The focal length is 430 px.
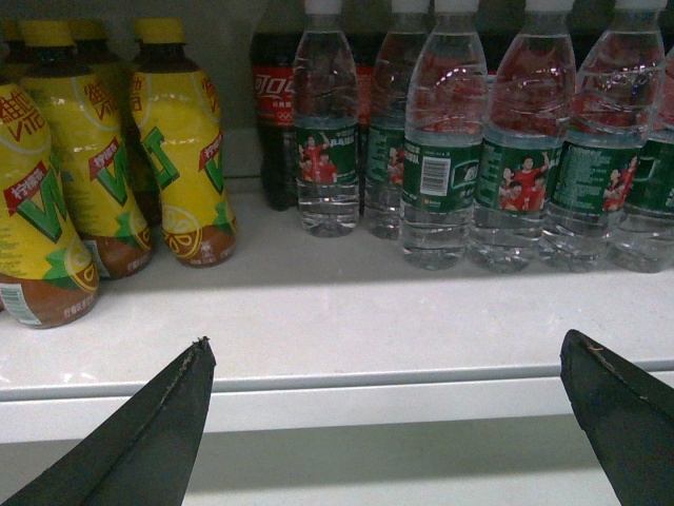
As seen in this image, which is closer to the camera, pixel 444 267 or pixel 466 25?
pixel 466 25

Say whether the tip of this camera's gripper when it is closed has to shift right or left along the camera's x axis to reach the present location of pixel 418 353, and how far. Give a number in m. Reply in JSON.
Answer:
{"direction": "right", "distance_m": 0.042}

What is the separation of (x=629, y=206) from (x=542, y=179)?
0.09 metres

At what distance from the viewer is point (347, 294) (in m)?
0.36

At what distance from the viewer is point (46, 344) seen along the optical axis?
306 millimetres

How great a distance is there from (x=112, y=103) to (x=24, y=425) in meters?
0.23

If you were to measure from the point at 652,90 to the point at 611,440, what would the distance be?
325 mm

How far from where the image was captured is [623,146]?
32.0cm

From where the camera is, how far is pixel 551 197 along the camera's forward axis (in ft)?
1.18

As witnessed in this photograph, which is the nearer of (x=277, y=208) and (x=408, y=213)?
(x=408, y=213)

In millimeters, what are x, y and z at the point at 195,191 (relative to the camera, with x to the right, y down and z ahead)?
(-127, -61, 355)

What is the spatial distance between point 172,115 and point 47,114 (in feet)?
0.27

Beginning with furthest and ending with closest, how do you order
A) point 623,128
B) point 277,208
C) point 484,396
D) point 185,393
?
point 277,208 > point 623,128 > point 484,396 > point 185,393

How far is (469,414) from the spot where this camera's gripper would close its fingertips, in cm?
21.6

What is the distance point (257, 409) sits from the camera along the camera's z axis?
0.27 meters

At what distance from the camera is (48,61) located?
11.73 inches

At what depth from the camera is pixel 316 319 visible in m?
0.33

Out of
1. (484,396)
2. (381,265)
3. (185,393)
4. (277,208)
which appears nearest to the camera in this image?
(185,393)

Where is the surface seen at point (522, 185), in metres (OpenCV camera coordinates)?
(0.140, -0.063, 0.336)

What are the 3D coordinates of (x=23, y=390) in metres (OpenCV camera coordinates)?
(-0.209, 0.082, 0.272)

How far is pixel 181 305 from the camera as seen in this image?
1.138ft

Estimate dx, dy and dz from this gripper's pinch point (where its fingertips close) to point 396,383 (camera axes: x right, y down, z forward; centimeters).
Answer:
(2.4, 5.8, 18.5)

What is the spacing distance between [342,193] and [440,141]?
124 mm

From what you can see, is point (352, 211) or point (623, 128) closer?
point (623, 128)

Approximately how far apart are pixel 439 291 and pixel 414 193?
0.283 ft

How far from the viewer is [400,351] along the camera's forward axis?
301 mm

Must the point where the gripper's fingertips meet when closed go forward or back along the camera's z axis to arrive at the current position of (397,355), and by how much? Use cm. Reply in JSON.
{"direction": "forward", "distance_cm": 19.7}
